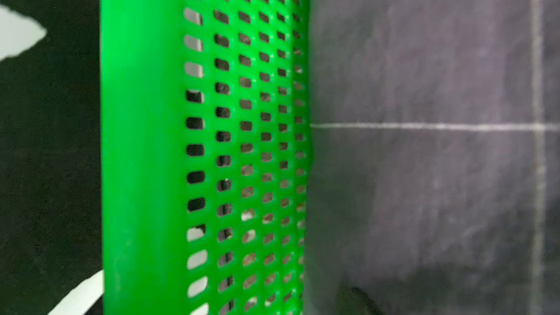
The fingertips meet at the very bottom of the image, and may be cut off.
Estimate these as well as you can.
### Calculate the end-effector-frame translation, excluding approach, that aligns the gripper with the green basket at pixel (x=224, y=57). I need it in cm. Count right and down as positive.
(-0.4, -7.2)

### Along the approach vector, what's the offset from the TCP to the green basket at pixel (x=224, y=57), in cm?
1.4

